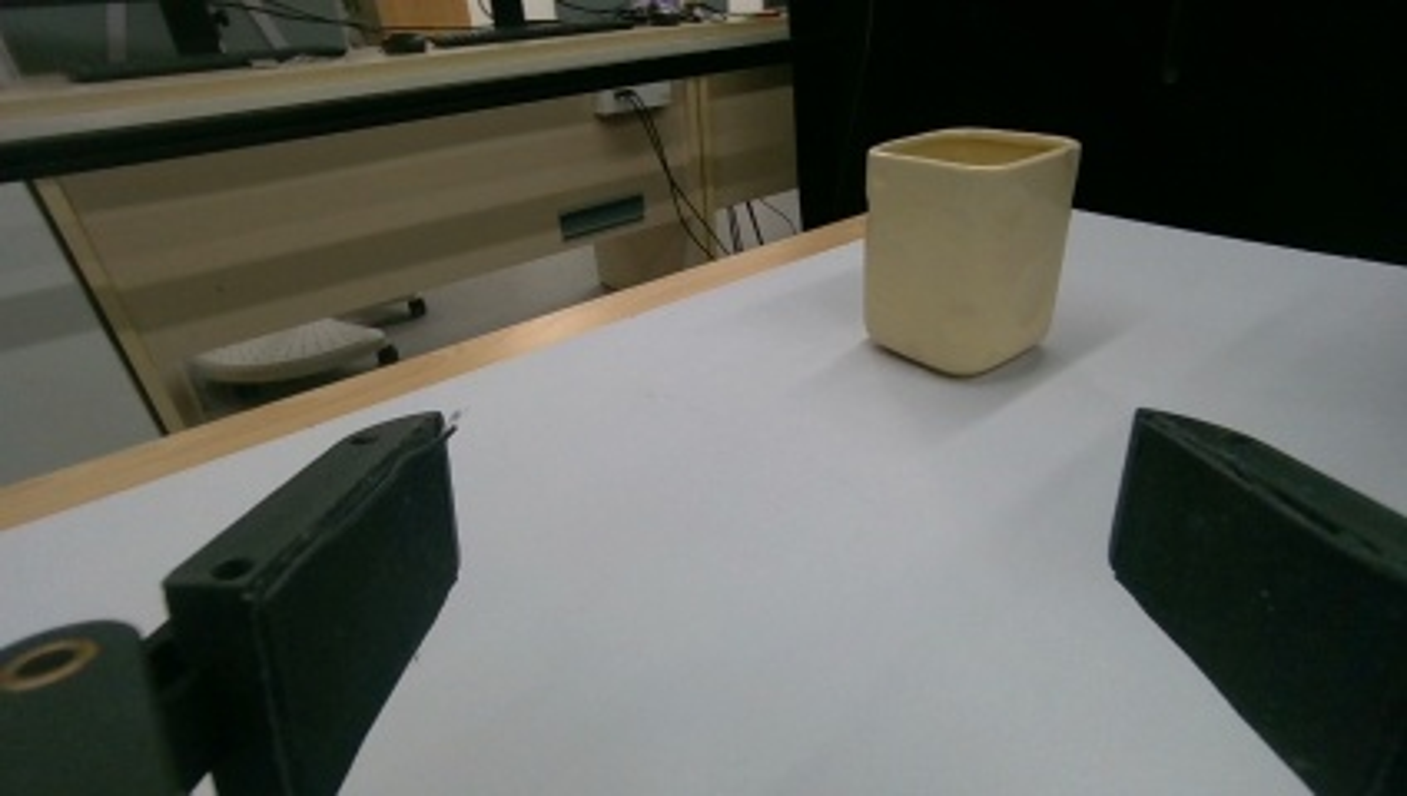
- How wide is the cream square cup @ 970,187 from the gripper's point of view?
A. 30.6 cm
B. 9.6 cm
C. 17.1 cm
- B
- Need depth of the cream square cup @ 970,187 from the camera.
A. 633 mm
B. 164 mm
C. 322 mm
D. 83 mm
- C
